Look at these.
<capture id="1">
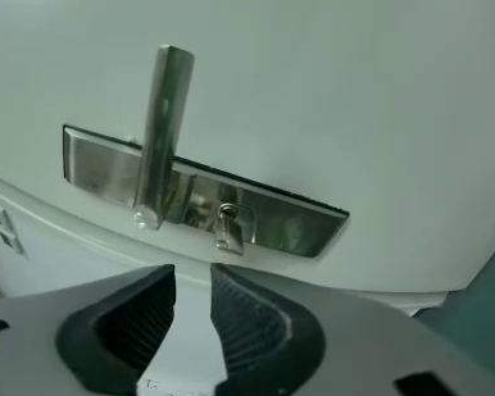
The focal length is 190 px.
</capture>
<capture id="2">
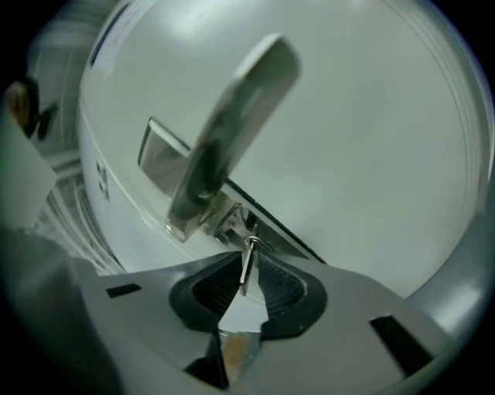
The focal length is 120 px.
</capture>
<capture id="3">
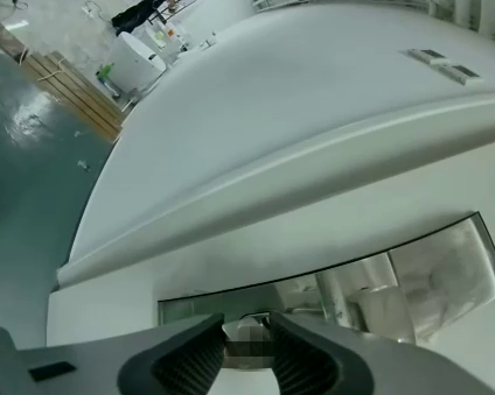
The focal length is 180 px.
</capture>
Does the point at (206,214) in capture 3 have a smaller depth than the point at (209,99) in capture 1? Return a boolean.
false
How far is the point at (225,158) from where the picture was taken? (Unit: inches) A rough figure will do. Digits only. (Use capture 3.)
13
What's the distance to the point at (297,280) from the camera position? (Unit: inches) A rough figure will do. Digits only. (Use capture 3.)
5
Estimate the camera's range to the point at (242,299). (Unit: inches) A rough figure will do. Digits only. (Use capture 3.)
5
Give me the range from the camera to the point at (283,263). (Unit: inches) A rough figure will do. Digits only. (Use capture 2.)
3
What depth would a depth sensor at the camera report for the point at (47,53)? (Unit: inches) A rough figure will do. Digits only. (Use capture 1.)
4
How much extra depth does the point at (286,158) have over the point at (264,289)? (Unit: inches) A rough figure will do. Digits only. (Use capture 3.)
4
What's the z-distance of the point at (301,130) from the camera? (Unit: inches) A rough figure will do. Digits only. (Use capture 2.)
4
